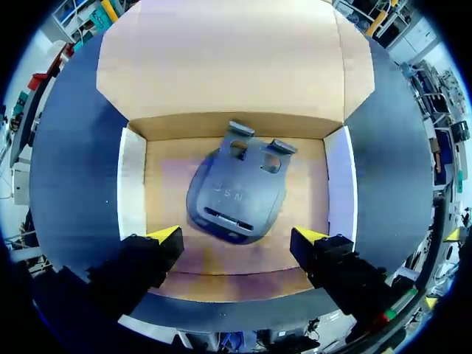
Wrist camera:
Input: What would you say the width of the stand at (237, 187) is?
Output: 7.3 centimetres
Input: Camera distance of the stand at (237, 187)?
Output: 11.4 centimetres
